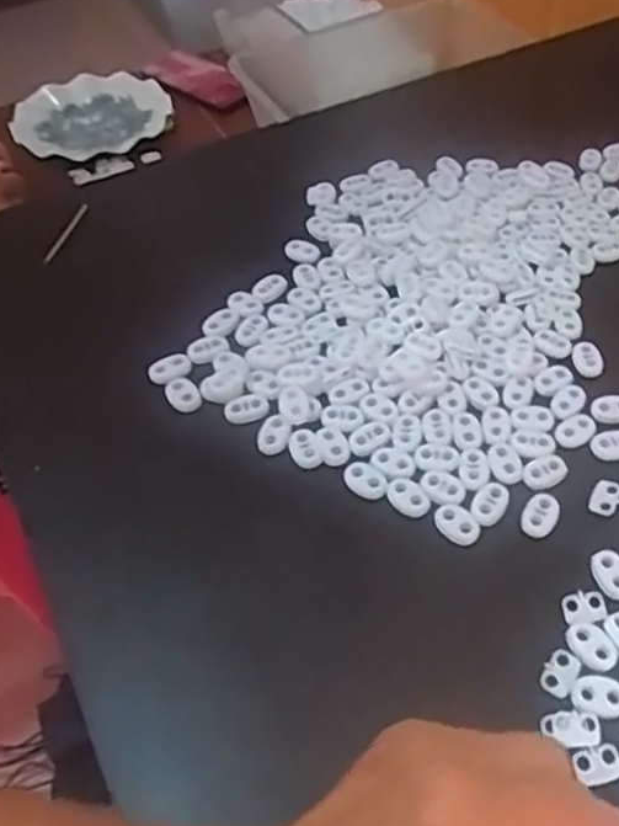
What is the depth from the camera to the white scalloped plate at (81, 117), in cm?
101.0
